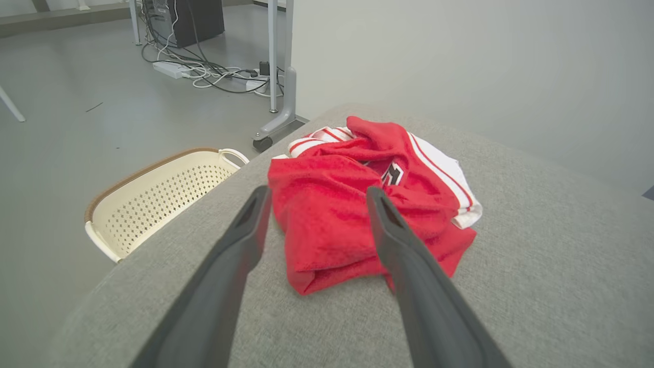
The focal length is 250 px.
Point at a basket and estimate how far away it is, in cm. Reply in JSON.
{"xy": [154, 199], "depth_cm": 59.2}
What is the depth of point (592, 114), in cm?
49.6
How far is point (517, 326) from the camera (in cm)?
16.0
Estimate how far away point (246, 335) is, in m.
0.15
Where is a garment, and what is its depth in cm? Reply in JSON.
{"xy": [332, 215], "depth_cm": 16.1}
